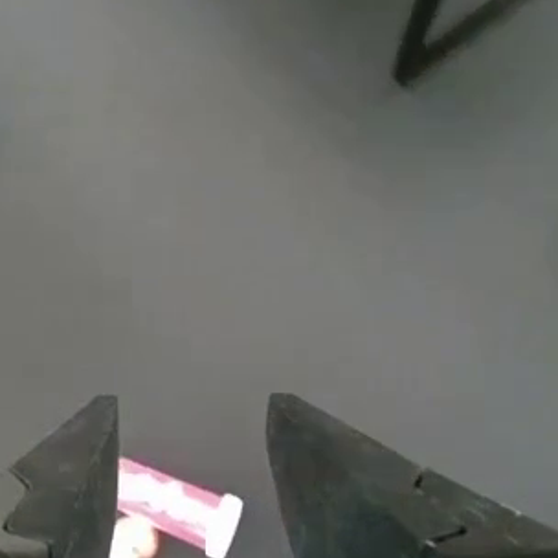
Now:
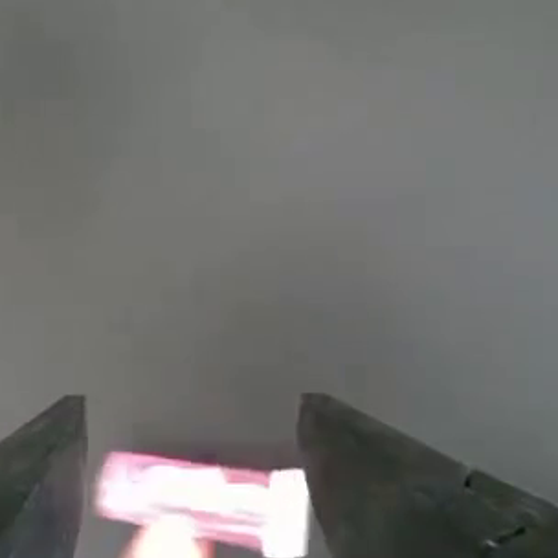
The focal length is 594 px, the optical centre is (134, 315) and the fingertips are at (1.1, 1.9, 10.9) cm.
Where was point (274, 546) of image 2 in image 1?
[210, 548]
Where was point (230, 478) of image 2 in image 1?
[188, 490]
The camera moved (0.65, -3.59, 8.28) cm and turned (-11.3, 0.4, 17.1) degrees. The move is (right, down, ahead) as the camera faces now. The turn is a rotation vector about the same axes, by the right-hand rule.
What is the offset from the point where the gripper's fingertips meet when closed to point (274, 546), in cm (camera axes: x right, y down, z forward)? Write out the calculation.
In image 1: (210, 548)
Lens distortion: small
With the camera's turn undone = (210, 548) rotated by (11.3, -0.4, -17.1) degrees = (247, 393)
Disparity in y = 393 - 546 = -153 px
Pixels from centre = 393 - 315 = 78 px
Depth = (focal length * move down - pixels from centre * move ahead) / disparity = (594 * (-3.59) - 78 * 8.28) / (-153) = (-2132.46 - 645.84) / (-153) = -2778.3 / (-153) = 18.2 cm
Right of the camera = (x - centre x) * depth / focal length = (274 - 134) * 18.2 / 594 = 4.3 cm
Down from the camera = (y - centre y) * depth / focal length = (546 - 315) * 18.2 / 594 = 7.1 cm
From the fingertips = (right, down, depth) - fingertips = (4.3, 7.1, 18.2) - (1.1, 1.9, 10.9) = (3.2, 5.2, 7.3) cm
Would closing now pinch that exact spot? no
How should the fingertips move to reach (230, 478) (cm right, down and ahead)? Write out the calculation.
In image 1: (188, 490)
Lens distortion: small
With the camera's turn undone = (188, 490) rotated by (11.3, -0.4, -17.1) degrees = (212, 348)
Disparity in y = 348 - 478 = -130 px
Pixels from centre = 348 - 315 = 33 px
Depth = (focal length * move down - pixels from centre * move ahead) / disparity = (594 * (-3.59) - 33 * 8.28) / (-130) = (-2132.46 - 273.24) / (-130) = -2405.7 / (-130) = 18.5 cm
Right of the camera = (x - centre x) * depth / focal length = (230 - 134) * 18.5 / 594 = 3.0 cm
Down from the camera = (y - centre y) * depth / focal length = (478 - 315) * 18.5 / 594 = 5.1 cm
From the fingertips = (right, down, depth) - fingertips = (3.0, 5.1, 18.5) - (1.1, 1.9, 10.9) = (1.9, 3.2, 7.6) cm
Would closing now pinch that exact spot? no
